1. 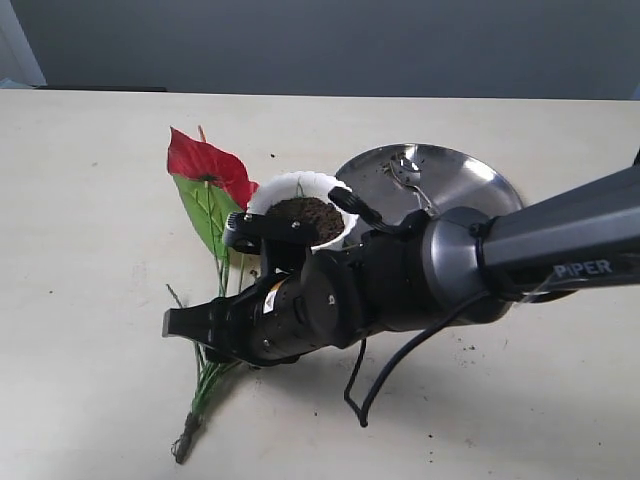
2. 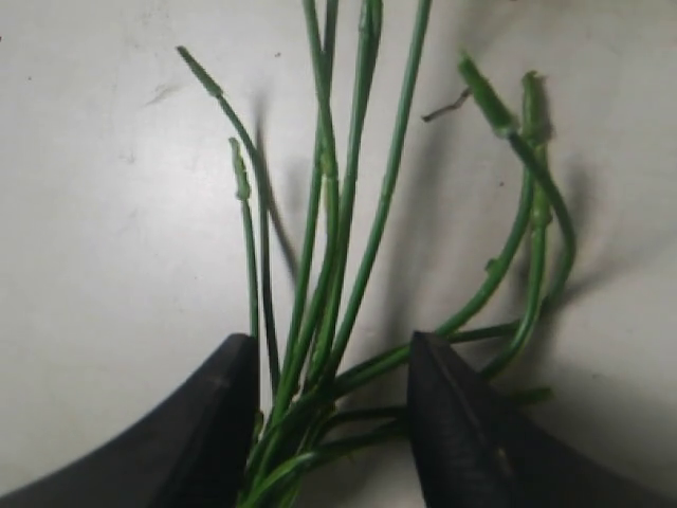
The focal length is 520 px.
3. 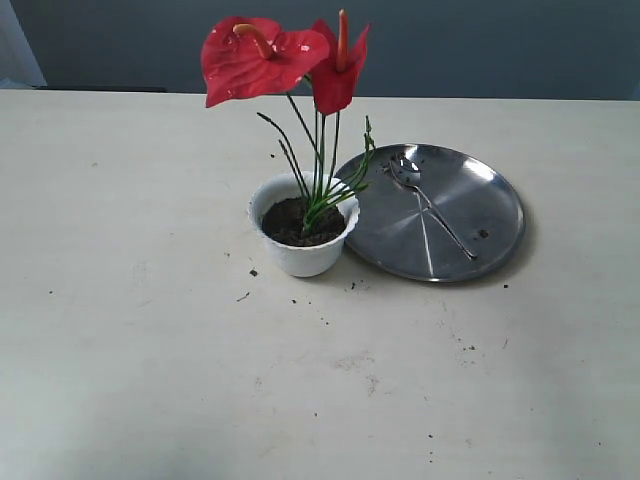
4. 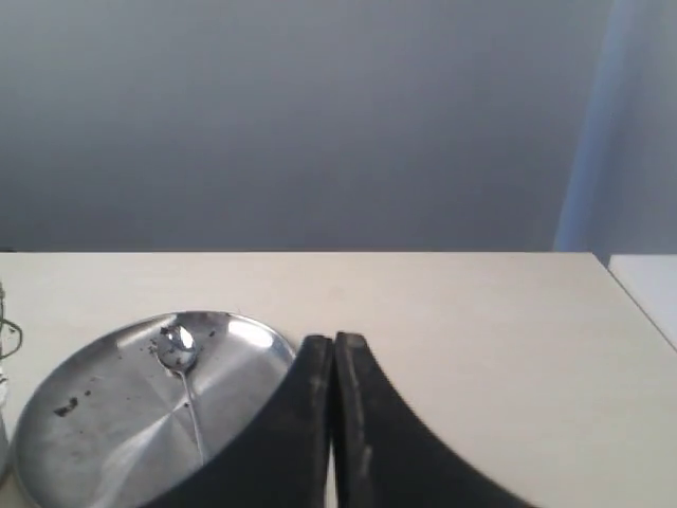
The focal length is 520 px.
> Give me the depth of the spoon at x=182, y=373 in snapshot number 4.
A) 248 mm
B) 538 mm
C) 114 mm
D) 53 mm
B
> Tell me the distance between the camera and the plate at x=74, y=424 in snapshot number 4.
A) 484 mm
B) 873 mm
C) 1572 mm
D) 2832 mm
A
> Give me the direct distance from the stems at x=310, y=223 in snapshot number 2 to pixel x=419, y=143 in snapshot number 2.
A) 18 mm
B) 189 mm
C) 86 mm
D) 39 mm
D
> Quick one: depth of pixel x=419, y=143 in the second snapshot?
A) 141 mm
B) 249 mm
A
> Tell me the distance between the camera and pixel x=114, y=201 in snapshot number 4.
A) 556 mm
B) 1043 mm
B
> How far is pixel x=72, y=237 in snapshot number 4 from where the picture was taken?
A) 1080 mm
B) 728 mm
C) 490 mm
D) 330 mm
A
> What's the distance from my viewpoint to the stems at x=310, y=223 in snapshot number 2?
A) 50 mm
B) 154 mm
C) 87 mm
B
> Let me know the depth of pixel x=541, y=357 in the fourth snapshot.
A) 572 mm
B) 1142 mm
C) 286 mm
A
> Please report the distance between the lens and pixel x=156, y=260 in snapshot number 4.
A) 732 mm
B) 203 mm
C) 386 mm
A
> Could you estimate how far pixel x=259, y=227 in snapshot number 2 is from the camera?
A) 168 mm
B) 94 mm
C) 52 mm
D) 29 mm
A
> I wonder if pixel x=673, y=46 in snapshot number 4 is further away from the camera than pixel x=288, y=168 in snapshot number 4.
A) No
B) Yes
A
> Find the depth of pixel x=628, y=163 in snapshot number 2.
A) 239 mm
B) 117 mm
B
